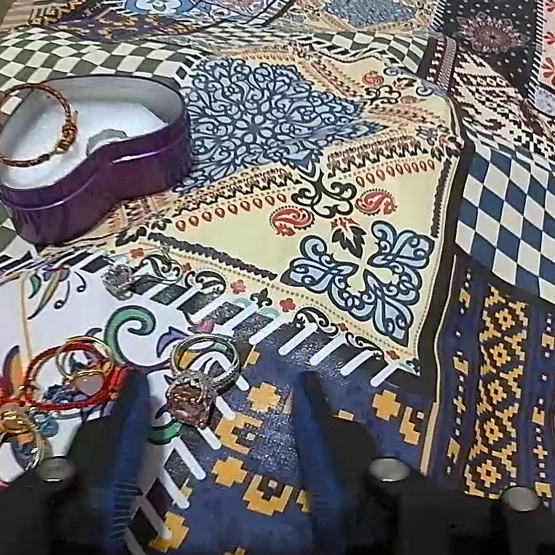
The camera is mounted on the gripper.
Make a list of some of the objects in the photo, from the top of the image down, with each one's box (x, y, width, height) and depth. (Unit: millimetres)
- silver ring: [102, 262, 33, 37], 155 mm
- silver ring: [171, 334, 70, 58], 140 mm

